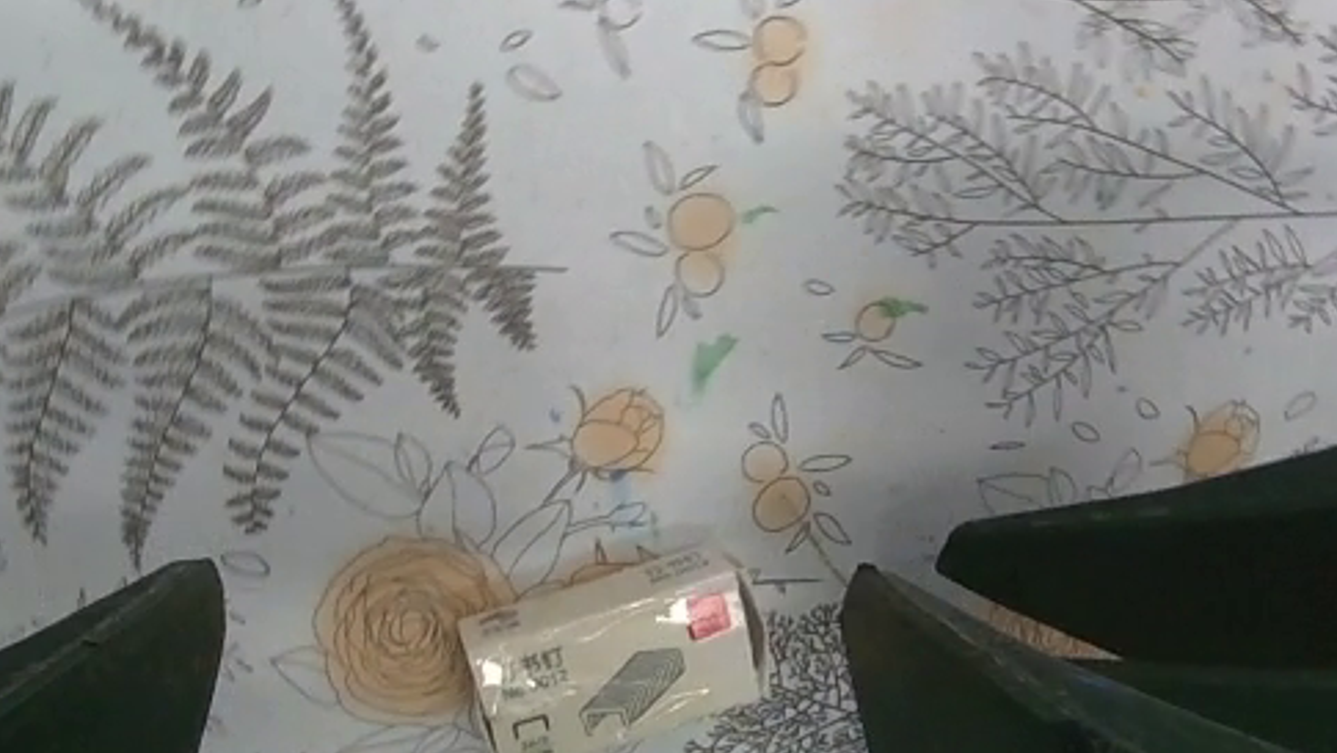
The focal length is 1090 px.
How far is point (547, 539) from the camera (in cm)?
21.9
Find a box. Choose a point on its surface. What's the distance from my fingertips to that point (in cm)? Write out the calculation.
Where the fingertips would meet: pixel (533, 596), depth ≈ 14.9 cm
Box: pixel (585, 668), depth ≈ 20.7 cm
Forward = object depth − fingertip depth = 20.7 − 14.9 = 5.8 cm
Right of the fingertips ≈ 0.9 cm
Down from the fingertips ≈ 2.1 cm
Distance = √(forward² + right² + down²) = √(5.8² + 0.9² + 2.1²) = 6.2 cm
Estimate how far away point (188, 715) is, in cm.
13.5
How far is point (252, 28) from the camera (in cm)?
18.8
